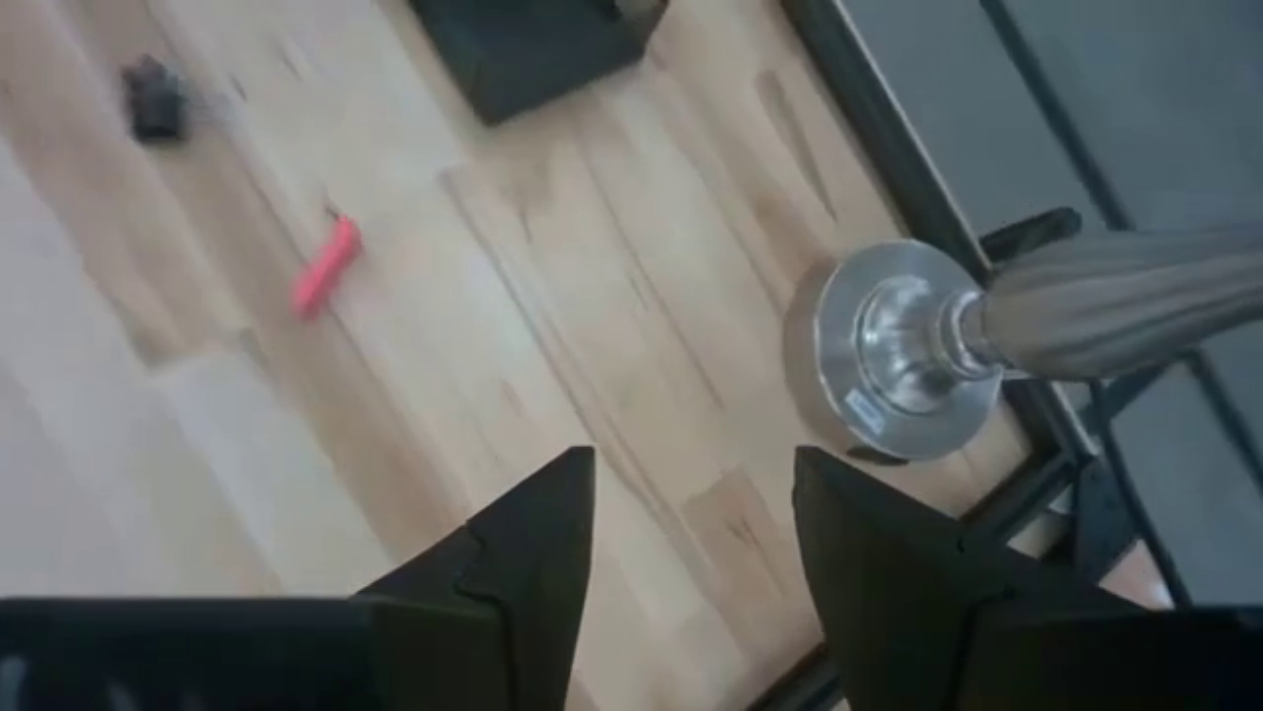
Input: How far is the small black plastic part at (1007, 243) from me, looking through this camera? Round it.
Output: 42 cm
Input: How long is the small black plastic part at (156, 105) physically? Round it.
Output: 4 cm
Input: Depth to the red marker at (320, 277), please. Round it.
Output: 29 cm
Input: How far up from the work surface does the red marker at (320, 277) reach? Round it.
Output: 2 cm
